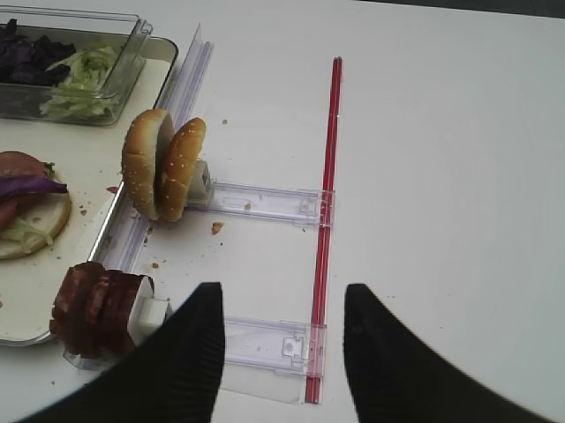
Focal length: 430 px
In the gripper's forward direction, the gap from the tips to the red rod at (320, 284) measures 0.210 m.
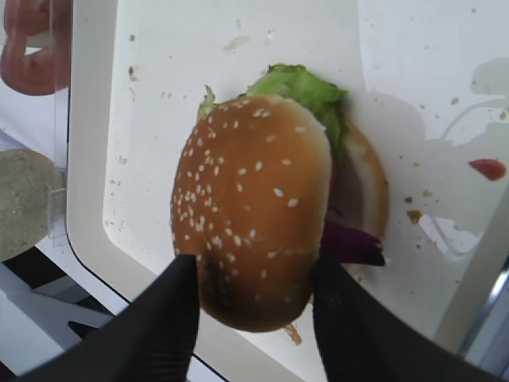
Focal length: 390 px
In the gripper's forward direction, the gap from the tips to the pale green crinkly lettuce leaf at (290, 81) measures 0.074 m.
